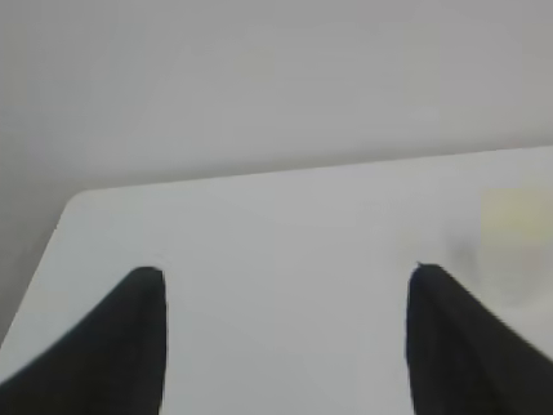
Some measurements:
(1) Estimate depth: pixel (4, 9). Report lengths in inches. Leave out the unit.
Solution: 23.5
(2) dist pixel (27, 9) to pixel (393, 233), in inches? Leave out the unit.
Solution: 16.5
(3) Estimate the distance between the camera and pixel (62, 315). Report lengths in inches. Leave out the unit.
Solution: 24.6
